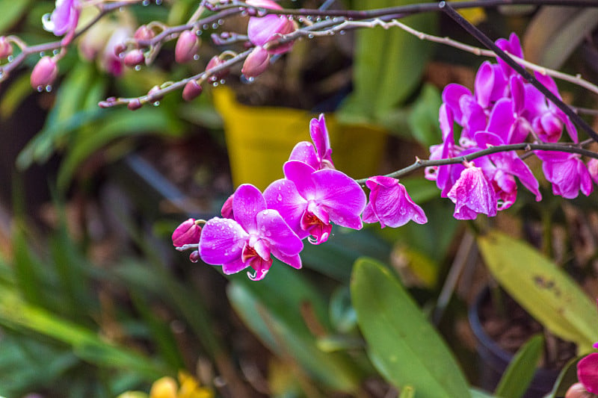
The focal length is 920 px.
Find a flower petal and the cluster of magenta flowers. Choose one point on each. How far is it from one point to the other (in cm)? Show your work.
Flower petal: pixel (340, 197), depth ≈ 54.7 cm
Cluster of magenta flowers: pixel (294, 211), depth ≈ 55.0 cm
Offset in the image plane ≈ 2.9 cm
Depth offset = 55.0 − 54.7 = 0.3 cm
Distance = √(offset in the image plane² + depth offset²) = √(2.9² + 0.3²) = 2.9 cm
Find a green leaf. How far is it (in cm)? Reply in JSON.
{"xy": [403, 336], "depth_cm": 74.8}
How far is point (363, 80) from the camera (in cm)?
103.9
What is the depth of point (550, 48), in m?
0.808
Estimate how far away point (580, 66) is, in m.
0.805
